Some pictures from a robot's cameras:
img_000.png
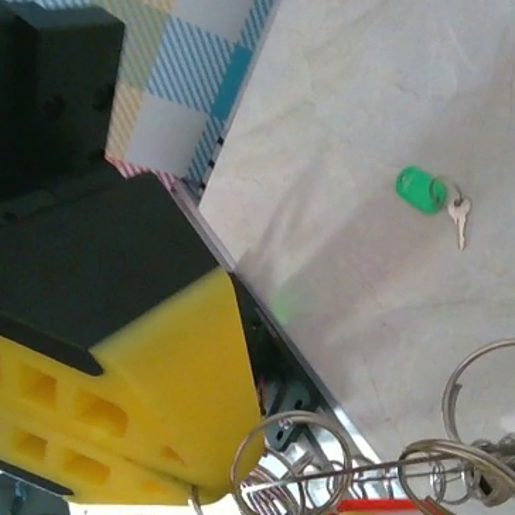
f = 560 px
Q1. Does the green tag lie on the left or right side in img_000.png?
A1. Right.

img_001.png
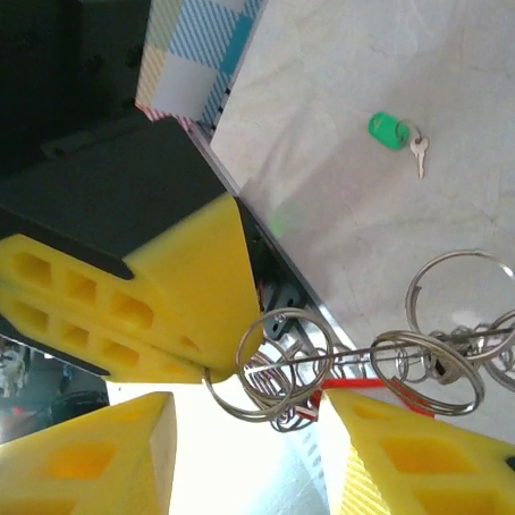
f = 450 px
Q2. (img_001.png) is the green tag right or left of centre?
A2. Right.

